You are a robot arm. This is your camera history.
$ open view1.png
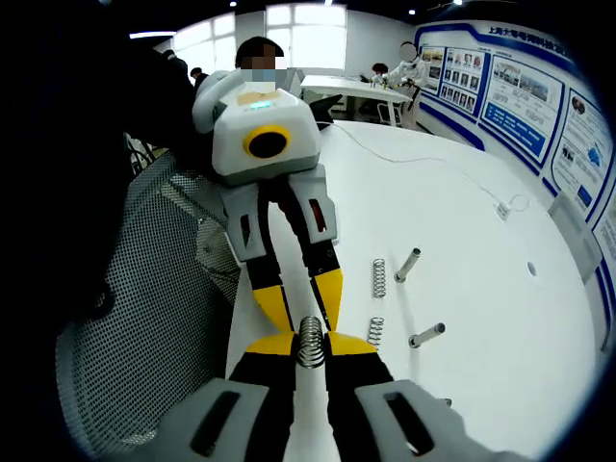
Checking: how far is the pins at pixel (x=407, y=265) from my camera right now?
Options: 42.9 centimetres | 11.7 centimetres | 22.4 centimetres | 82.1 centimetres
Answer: 22.4 centimetres
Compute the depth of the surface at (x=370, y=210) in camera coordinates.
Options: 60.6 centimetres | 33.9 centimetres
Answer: 33.9 centimetres
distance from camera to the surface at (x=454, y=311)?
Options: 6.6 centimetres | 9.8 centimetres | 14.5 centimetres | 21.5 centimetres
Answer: 21.5 centimetres
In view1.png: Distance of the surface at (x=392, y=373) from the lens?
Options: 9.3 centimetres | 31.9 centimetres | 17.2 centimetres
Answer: 17.2 centimetres
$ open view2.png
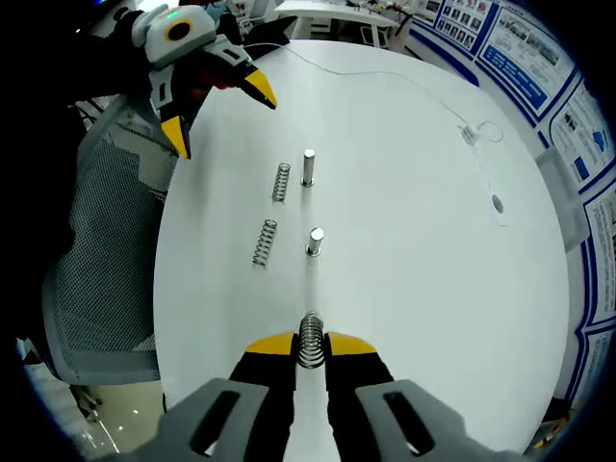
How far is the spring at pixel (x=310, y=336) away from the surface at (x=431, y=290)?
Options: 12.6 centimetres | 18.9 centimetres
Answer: 18.9 centimetres
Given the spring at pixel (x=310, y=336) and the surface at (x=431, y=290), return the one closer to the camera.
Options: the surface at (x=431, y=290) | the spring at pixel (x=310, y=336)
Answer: the spring at pixel (x=310, y=336)
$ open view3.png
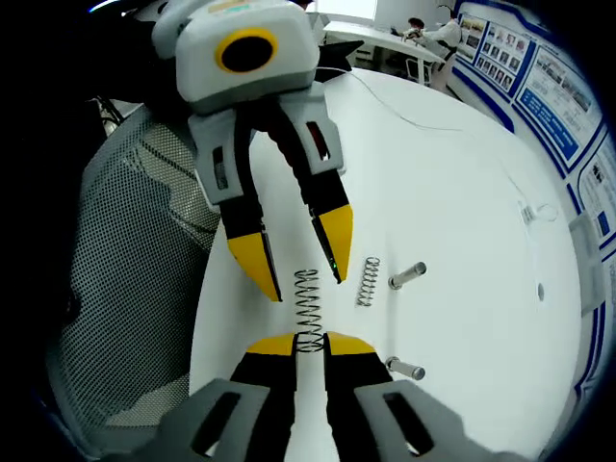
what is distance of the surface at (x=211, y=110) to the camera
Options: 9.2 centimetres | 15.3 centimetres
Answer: 9.2 centimetres
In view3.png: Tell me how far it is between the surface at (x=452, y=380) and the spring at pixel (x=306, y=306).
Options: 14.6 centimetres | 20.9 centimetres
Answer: 20.9 centimetres
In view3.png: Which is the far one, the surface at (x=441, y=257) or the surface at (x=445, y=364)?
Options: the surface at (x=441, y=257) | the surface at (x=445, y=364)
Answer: the surface at (x=441, y=257)
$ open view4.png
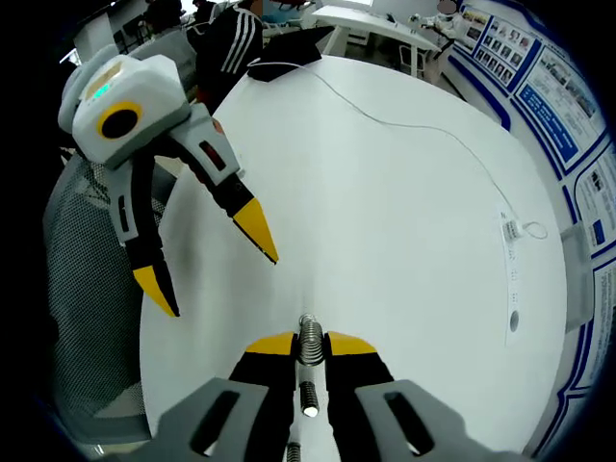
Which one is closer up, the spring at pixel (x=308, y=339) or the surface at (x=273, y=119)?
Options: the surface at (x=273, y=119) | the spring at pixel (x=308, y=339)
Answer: the spring at pixel (x=308, y=339)
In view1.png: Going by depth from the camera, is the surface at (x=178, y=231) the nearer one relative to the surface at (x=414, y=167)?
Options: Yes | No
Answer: Yes
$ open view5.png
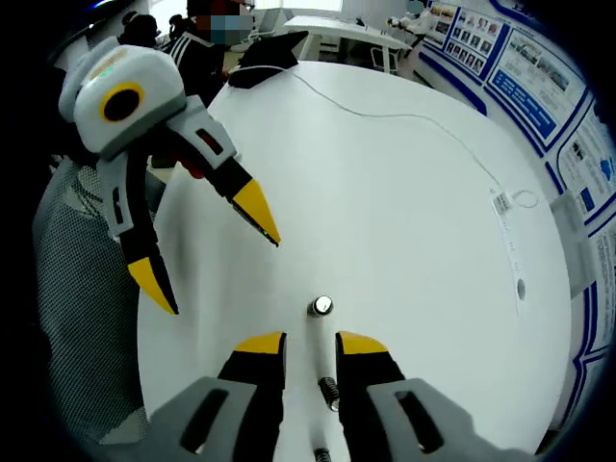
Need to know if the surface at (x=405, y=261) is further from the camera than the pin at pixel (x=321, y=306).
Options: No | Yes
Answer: Yes
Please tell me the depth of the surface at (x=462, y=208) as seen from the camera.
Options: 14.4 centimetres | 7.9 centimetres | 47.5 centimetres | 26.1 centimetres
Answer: 26.1 centimetres
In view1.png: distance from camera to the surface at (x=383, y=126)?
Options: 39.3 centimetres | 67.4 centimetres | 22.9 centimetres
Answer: 67.4 centimetres
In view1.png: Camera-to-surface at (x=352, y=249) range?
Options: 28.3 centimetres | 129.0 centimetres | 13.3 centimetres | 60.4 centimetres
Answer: 28.3 centimetres
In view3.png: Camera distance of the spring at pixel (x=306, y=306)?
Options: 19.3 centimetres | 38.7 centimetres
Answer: 19.3 centimetres
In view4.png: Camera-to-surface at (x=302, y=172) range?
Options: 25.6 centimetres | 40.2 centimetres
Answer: 25.6 centimetres
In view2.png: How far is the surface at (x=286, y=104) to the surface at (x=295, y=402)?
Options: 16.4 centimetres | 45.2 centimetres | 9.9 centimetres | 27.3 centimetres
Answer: 45.2 centimetres
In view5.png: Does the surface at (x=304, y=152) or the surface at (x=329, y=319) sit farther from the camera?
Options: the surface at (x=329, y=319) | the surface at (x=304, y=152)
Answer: the surface at (x=304, y=152)
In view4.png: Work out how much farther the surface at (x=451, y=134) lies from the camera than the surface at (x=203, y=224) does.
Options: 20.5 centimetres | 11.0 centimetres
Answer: 11.0 centimetres
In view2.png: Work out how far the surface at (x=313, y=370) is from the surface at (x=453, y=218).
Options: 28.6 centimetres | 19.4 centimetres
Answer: 28.6 centimetres
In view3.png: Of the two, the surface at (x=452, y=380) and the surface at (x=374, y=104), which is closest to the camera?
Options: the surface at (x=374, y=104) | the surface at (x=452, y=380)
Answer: the surface at (x=452, y=380)
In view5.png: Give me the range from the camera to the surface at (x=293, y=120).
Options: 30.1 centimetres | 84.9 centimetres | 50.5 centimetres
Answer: 30.1 centimetres
